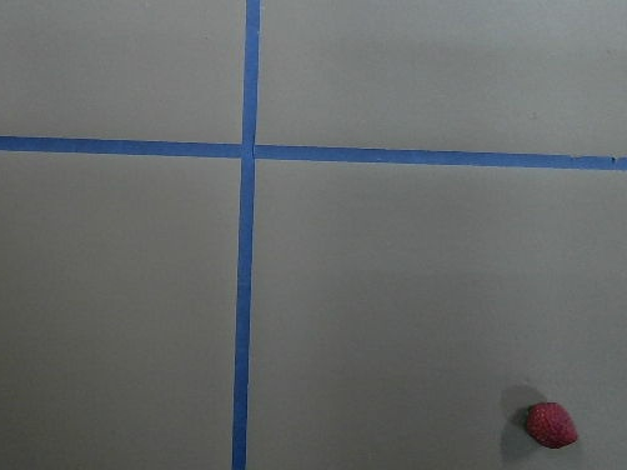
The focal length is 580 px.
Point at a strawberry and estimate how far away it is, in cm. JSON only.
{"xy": [551, 425], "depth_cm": 39.0}
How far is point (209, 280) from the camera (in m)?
0.41
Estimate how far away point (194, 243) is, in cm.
40.8
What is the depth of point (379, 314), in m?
0.41
